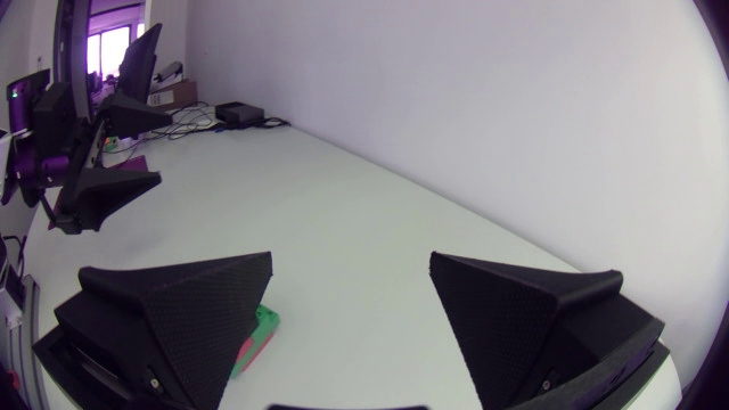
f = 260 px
Order the spot at x=453, y=149 and the green brick at x=261, y=330 by distance to the camera: which is closest? Format: JSON
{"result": "green brick at x=261, y=330"}
Could you estimate how far the spot at x=524, y=325 is from the camera (mm)? Format: JSON
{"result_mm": 50}
What is the distance between the spot at x=390, y=162 and the green brick at x=261, y=330, measured point to point (mm)? Format: JSON
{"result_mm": 544}
What is the true 3D distance from the spot at x=320, y=223 to the spot at x=422, y=194 (mm)? Format: JSON
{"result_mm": 260}
How far from the camera would you say the spot at x=170, y=107 is (mm)? Format: JSON
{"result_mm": 1645}
how far apart the spot at x=453, y=149 and the spot at x=170, y=107
(in mm) Format: JSON
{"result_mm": 2132}
What's the distance between the spot at x=183, y=232 and the spot at x=524, y=325 (mm)? Format: JSON
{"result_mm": 485}
Checking: how far is the spot at x=422, y=194 from my camera right now (mm)? Format: JSON
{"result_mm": 593}
